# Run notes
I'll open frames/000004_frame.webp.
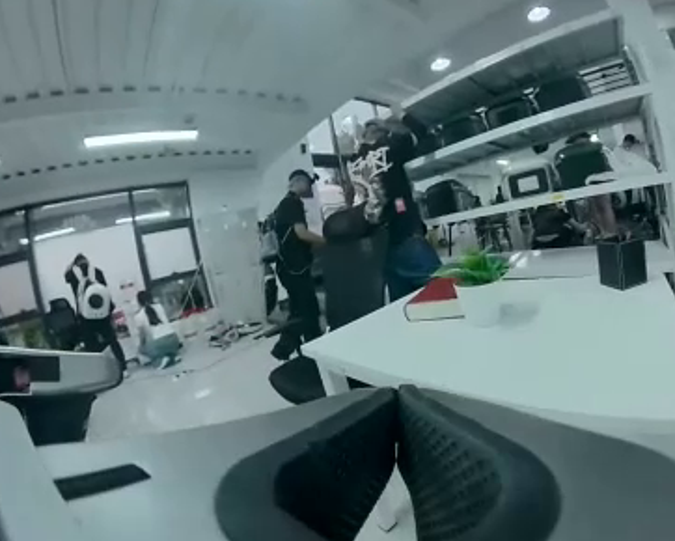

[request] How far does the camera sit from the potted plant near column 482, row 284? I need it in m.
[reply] 0.55
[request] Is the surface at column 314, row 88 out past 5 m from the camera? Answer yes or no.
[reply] No.
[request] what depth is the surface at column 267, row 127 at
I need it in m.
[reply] 4.07
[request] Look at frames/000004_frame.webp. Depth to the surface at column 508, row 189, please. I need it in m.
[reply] 1.47
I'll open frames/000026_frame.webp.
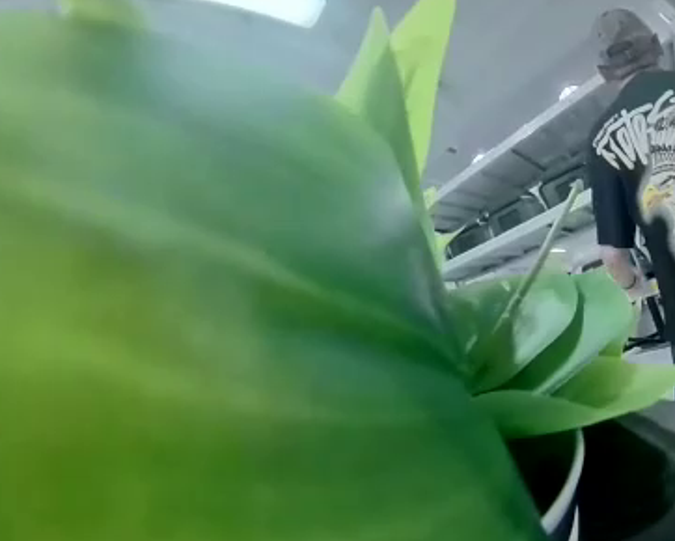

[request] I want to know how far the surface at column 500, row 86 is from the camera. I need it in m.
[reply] 1.81
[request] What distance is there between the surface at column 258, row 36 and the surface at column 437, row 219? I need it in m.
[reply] 1.77
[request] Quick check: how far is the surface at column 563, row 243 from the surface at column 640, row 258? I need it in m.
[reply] 0.69
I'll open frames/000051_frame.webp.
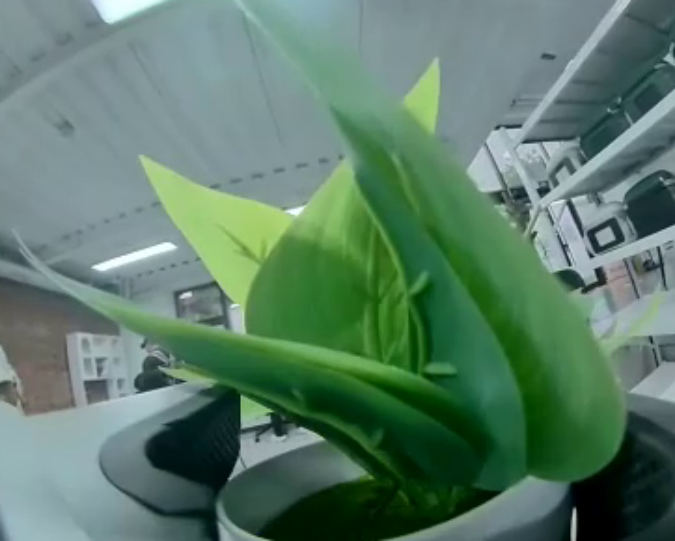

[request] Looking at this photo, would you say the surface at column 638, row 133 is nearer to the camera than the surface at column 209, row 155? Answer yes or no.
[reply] Yes.
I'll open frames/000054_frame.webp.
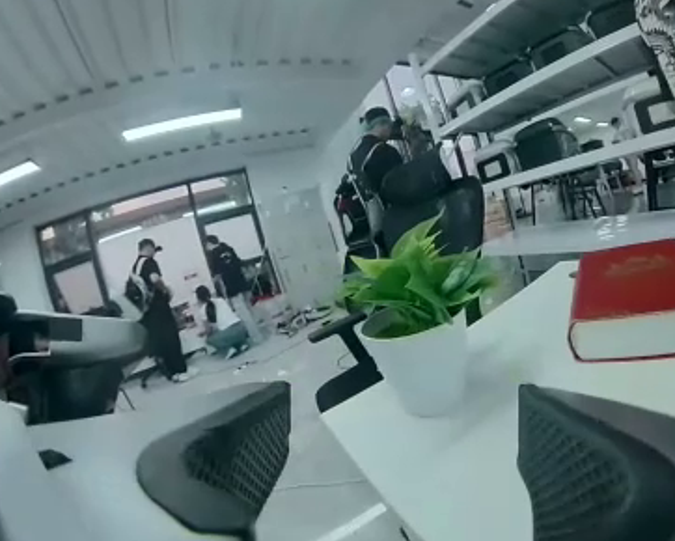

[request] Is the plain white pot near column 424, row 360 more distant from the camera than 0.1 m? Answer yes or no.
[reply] Yes.
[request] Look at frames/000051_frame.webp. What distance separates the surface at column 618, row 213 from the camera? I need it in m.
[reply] 0.97
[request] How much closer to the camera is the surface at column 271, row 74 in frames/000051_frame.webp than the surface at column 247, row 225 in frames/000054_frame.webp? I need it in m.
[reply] 2.89
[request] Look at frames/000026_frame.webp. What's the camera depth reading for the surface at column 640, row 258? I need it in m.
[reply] 0.75
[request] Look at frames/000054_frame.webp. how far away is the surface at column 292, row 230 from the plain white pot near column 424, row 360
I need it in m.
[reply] 4.41
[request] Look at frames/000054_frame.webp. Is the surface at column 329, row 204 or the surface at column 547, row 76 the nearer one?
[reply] surface at column 547, row 76
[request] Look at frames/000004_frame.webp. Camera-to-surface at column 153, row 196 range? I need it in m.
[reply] 4.46
